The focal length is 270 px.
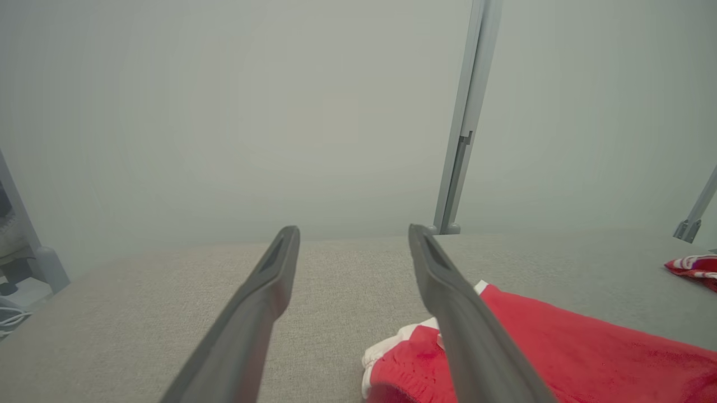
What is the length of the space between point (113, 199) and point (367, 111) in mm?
608

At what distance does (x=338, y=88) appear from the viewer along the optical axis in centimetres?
60.3

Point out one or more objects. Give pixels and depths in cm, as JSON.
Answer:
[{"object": "grey post", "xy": [462, 128], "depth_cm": 70.2}]

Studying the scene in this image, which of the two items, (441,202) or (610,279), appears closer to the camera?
(610,279)

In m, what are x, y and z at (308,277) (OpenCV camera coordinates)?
(-0.060, 0.081, 0.340)

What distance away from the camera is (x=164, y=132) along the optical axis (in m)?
0.569

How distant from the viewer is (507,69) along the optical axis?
0.657 m

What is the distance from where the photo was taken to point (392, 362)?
188 mm

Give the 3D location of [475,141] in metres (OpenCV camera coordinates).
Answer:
(0.311, -0.188, 0.718)

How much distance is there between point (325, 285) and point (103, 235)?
2.079 ft

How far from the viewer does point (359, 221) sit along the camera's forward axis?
73.9 centimetres

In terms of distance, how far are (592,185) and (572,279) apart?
2.225 ft

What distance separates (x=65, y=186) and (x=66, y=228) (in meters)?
0.105

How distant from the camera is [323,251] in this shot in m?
0.402

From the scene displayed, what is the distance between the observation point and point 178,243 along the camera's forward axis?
26.13 inches

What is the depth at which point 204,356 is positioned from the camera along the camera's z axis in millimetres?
57

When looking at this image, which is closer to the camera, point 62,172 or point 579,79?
point 62,172
